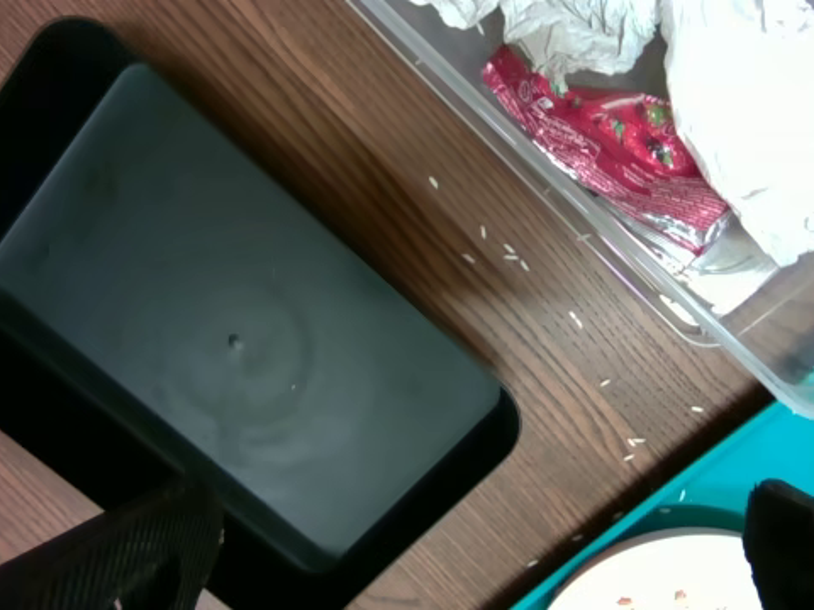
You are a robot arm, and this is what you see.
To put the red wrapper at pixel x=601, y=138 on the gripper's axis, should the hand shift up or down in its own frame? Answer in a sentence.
The gripper should go up.
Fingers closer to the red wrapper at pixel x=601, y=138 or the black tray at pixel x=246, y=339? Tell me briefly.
Should be the red wrapper.
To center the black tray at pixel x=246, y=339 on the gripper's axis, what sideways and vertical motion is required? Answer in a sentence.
Shift 12.6 cm left and 7.3 cm down.
